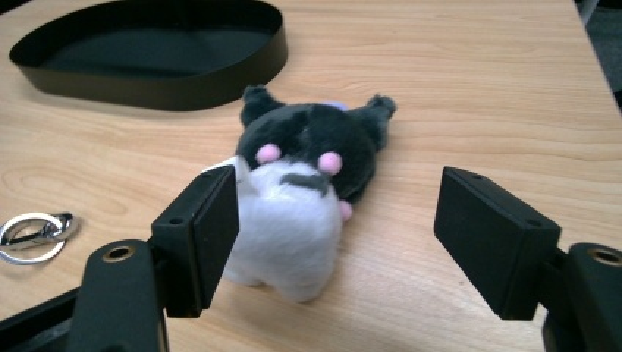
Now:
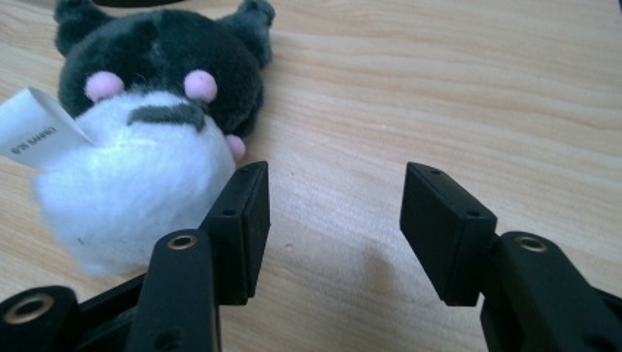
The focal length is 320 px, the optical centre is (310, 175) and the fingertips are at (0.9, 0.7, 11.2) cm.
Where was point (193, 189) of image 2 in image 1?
[312, 236]
